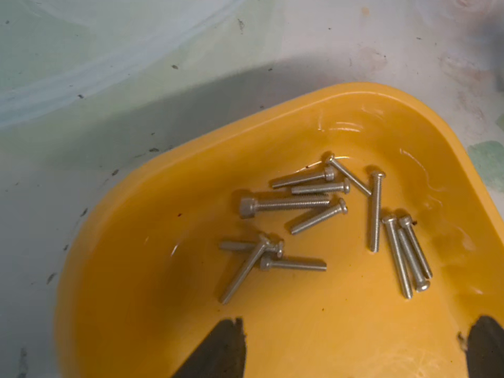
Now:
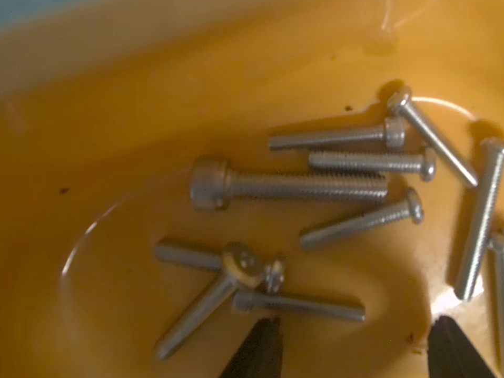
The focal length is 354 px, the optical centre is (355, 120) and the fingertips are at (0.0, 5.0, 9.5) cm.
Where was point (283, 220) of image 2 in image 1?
[280, 219]
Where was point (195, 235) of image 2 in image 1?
[236, 235]
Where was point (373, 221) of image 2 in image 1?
[324, 216]
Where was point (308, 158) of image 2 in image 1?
[290, 190]
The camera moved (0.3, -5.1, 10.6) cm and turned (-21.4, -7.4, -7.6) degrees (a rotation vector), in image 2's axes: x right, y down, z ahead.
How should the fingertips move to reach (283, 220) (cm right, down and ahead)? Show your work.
In image 1: (280, 219)
Lens distortion: small
With the camera's turn undone = (280, 219) rotated by (21.4, 7.4, 7.6) degrees = (325, 77)
Disparity in y = 77 - 220 = -143 px
Pixels from centre = 77 - 120 = -43 px
Depth = (focal length × move down - pixels from centre × move ahead) / disparity = (354 × (-5.1) - (-43) × 10.6) / (-143) = (-1805.4 - (-455.8)) / (-143) = -1349.6 / (-143) = 9.4 cm
Right of the camera ≈ -1.9 cm
Down from the camera ≈ 2.5 cm
From the fingertips = (right, down, depth) - fingertips = (-1.9, 2.5, 9.4) - (0.0, 5.0, 9.5) = (-1.9, -2.5, -0.1) cm
Would closing now pinch that exact spot? no
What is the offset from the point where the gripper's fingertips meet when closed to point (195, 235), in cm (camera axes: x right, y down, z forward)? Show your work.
In image 1: (236, 235)
Lens distortion: small
With the camera's turn undone = (236, 235) rotated by (21.4, 7.4, 7.6) degrees = (284, 85)
Disparity in y = 85 - 235 = -150 px
Pixels from centre = 85 - 120 = -35 px
Depth = (focal length × move down - pixels from centre × move ahead) / disparity = (354 × (-5.1) - (-35) × 10.6) / (-150) = (-1805.4 - (-371)) / (-150) = -1434.4 / (-150) = 9.6 cm
Right of the camera ≈ -4.3 cm
Down from the camera ≈ 2.9 cm
From the fingertips = (right, down, depth) - fingertips = (-4.3, 2.9, 9.6) - (0.0, 5.0, 9.5) = (-4.3, -2.1, 0.1) cm
Would closing now pinch that exact spot? no
